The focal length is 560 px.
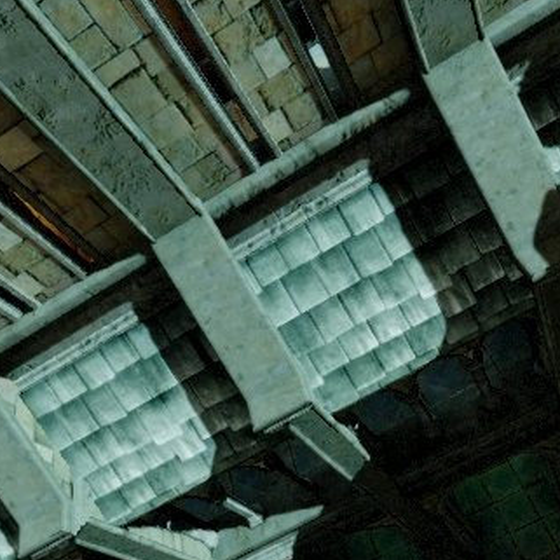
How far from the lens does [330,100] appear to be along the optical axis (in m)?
5.77

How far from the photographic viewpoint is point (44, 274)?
6338 mm

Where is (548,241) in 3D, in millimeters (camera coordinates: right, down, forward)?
(2677, -360, 5407)

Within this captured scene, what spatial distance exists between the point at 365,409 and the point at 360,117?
6.04 meters

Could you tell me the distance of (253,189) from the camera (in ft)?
19.7

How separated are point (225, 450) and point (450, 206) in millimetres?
3947

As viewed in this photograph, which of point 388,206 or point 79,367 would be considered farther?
point 79,367

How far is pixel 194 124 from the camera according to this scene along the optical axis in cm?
565

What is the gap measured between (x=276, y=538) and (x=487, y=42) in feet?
24.6

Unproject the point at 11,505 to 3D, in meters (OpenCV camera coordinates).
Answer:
(-3.14, 2.69, 6.59)

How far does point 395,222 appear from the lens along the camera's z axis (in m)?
6.27

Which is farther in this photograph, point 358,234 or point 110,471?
point 110,471

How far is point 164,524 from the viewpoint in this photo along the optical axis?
26.4ft

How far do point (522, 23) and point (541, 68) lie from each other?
684 mm

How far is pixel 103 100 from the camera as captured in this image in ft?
16.6

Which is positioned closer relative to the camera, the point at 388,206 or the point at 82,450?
the point at 388,206

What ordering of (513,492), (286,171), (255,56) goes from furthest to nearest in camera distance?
(513,492) → (286,171) → (255,56)

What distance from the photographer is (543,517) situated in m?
12.0

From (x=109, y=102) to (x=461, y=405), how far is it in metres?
6.30

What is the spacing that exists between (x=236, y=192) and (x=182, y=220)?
24.8 inches

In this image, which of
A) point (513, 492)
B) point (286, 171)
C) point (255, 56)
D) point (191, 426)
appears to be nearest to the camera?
point (255, 56)

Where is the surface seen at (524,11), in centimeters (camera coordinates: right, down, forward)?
(234, -251, 546)

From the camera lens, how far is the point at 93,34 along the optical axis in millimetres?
4996
